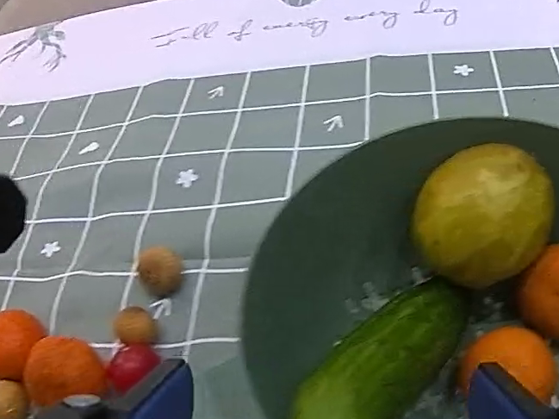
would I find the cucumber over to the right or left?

right

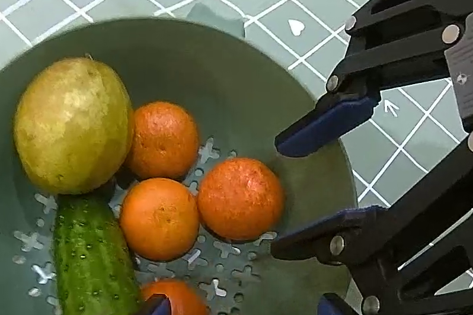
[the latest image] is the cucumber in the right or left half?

left

